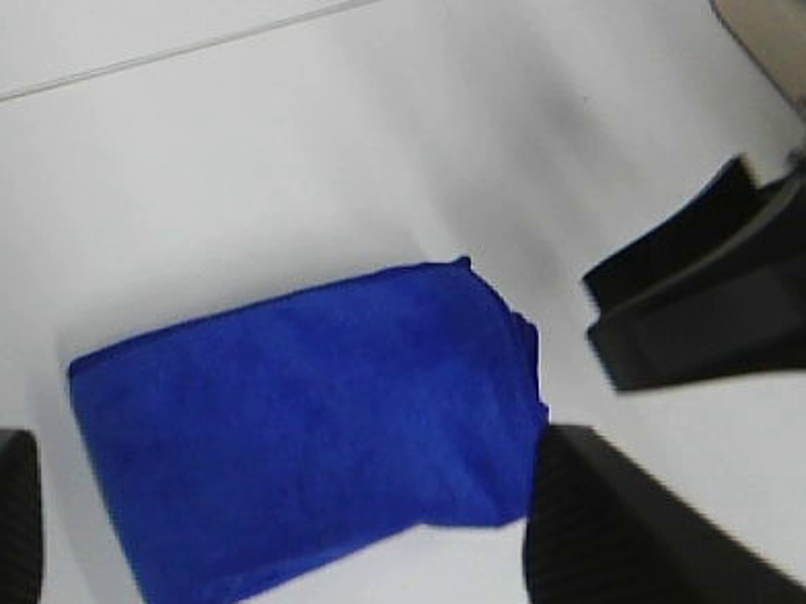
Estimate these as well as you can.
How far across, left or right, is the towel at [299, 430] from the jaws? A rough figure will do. About 1 cm to the right, I think.
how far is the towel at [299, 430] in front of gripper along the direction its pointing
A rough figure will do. It's 22 cm.
